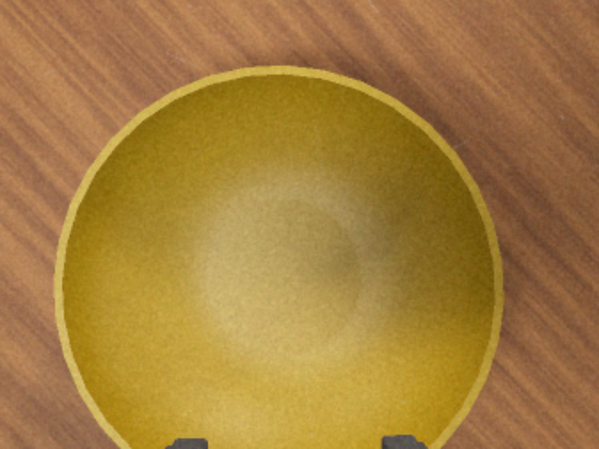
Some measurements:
the depth at the bowl seen at 278,284? Answer in cm.
Answer:
31.2
Now find how far the spot at pixel 164,244 is from the bowl seen at 278,284. Answer in cm.
Answer:
4.8
For this image, determine the depth of the spot at pixel 455,435. Answer in cm.
Answer:
31.6
